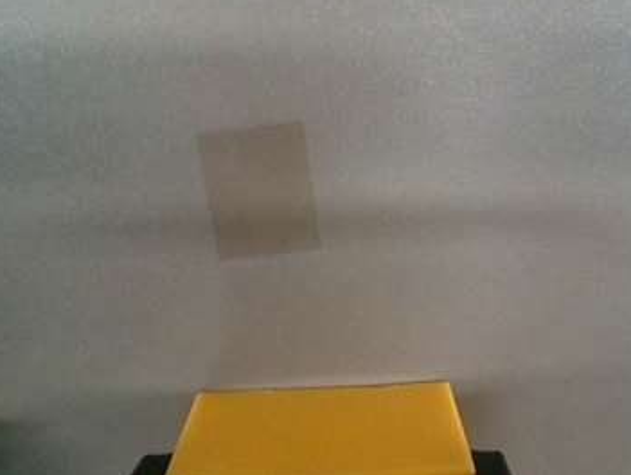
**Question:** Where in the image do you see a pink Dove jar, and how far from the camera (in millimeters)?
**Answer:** No pink Dove jar visible.

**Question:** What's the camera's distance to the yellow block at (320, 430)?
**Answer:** Around 156 millimeters.

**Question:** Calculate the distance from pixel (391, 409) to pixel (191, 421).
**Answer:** Around 46 millimeters.

